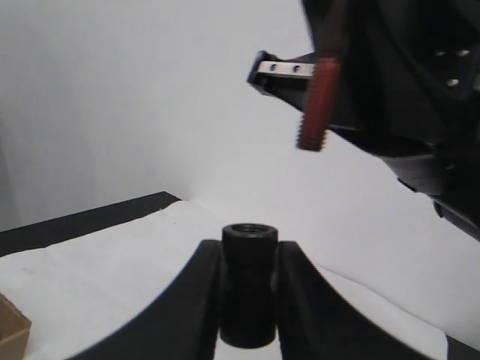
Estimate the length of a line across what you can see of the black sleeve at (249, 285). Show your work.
Actual size ≈ 1.3 cm
Opposite edges: (227, 285), (274, 286)
Apparent size = √((274 - 227)² + (286 - 285)²) = 47 px
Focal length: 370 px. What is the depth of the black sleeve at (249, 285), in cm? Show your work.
Distance = focal length · actual size / apparent size = 370 · 1.3 / 47 = 10.2 cm
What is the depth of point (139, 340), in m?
0.065
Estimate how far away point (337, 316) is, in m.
0.075
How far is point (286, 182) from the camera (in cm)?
73.6
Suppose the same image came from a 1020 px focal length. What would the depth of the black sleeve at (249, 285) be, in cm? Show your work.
Distance = focal length · actual size / apparent size = 1020 · 1.3 / 47 = 28.2 cm
